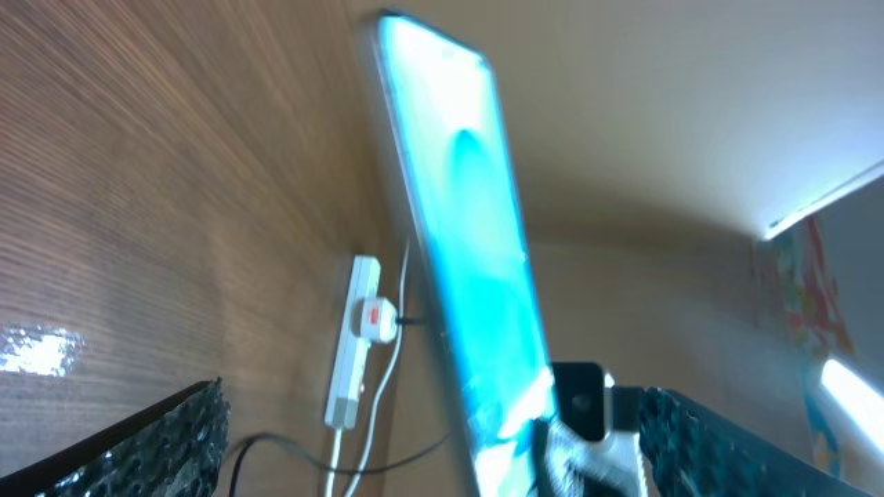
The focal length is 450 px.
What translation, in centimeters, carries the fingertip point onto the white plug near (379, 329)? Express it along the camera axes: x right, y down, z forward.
[-7.3, 5.8, 42.2]

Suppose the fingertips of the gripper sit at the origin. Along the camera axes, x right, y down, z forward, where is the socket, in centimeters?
[-10.9, 12.3, 41.0]

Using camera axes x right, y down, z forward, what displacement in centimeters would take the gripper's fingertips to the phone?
[0.0, -7.6, 1.4]

